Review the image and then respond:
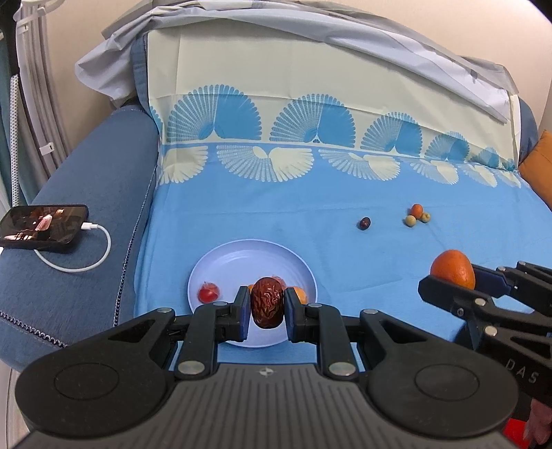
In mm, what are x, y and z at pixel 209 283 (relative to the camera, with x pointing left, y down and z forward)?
(90, 81, 380)

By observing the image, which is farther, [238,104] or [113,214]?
[238,104]

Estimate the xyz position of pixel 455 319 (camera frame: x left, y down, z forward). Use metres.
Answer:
(-0.357, 0.170, 0.369)

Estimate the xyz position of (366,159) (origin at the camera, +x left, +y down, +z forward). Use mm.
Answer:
(-313, -224, 751)

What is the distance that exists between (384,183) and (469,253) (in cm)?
30.8

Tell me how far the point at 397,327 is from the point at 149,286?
389mm

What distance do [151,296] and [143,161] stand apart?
303 mm

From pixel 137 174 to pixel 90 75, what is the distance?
1.251 feet

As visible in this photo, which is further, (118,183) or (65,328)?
(118,183)

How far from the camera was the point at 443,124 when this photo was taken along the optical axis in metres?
0.751

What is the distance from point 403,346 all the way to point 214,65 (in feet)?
2.354

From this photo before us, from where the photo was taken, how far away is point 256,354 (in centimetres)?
32.8

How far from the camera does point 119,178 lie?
1.313ft

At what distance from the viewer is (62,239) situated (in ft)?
0.767

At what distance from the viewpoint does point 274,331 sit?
35.2 centimetres

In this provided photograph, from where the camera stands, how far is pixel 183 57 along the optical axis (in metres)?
0.543

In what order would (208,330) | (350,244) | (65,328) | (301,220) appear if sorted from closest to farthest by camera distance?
(208,330)
(65,328)
(350,244)
(301,220)

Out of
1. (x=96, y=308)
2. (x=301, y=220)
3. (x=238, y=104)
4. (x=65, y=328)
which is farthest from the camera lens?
(x=238, y=104)

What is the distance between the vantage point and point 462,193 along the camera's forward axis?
0.675 meters

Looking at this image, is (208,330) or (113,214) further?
(113,214)

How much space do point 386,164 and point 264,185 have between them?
424 mm

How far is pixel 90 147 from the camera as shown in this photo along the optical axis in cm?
42.1

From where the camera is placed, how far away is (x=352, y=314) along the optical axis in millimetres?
382
